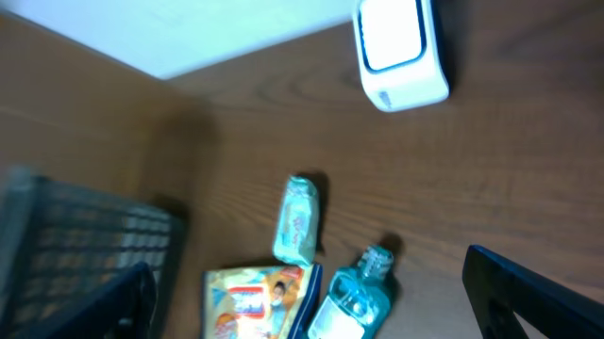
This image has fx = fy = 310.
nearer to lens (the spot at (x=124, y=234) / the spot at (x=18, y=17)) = The spot at (x=124, y=234)
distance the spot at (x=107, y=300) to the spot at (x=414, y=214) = 33.1 cm
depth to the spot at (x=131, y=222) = 54.6 cm
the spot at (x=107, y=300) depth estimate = 7.1 cm
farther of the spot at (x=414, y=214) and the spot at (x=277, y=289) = The spot at (x=277, y=289)
